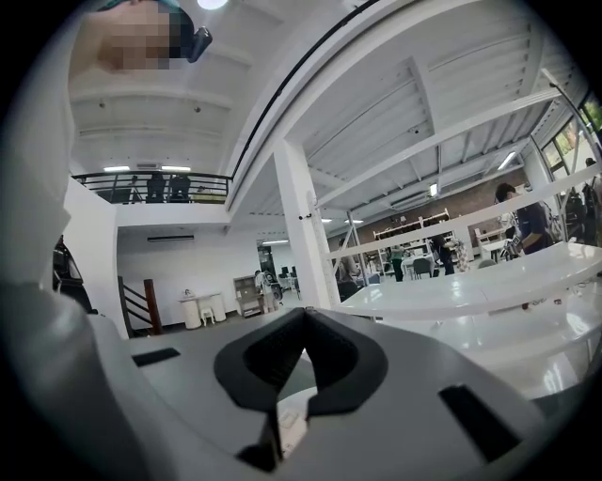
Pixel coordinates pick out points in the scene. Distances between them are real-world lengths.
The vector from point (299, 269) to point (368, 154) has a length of 7.3ft.
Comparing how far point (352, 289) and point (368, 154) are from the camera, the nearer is point (352, 289).
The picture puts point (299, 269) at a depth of 3.9ft.
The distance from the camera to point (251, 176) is 6.3ft.
